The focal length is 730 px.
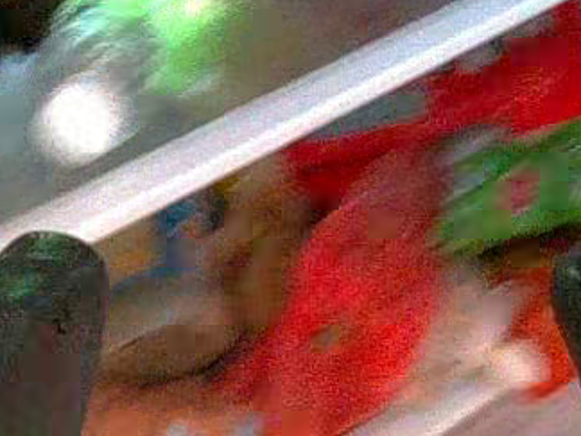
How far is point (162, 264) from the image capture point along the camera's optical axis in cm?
38.5

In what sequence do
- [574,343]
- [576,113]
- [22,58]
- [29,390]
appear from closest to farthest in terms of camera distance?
[29,390] → [574,343] → [576,113] → [22,58]

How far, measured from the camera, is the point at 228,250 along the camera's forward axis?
1.317 ft

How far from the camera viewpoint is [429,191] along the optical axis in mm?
378

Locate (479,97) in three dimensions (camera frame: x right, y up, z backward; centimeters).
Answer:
(9.9, 6.3, -38.1)

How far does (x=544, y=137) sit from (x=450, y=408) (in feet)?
0.498

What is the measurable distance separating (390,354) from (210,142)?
151mm

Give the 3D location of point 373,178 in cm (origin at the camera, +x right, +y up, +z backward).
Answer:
(4.4, 2.1, -38.4)

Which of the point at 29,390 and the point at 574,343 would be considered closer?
the point at 29,390

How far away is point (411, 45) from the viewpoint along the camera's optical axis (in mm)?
306

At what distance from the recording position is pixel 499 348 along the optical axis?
0.376 m

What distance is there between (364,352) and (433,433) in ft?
0.216

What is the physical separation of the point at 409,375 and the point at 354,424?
0.040 m

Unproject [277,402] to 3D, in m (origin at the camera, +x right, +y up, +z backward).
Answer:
(-0.007, -0.096, -0.374)

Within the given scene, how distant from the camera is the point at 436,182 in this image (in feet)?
1.246

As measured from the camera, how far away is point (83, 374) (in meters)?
0.092

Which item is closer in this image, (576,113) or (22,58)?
(576,113)

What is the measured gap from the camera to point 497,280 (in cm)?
38.6

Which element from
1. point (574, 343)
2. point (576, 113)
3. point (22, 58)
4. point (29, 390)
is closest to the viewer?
point (29, 390)

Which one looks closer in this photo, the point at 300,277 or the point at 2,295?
the point at 2,295

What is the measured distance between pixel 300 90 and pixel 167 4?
0.741ft

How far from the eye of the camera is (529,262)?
39.7 centimetres
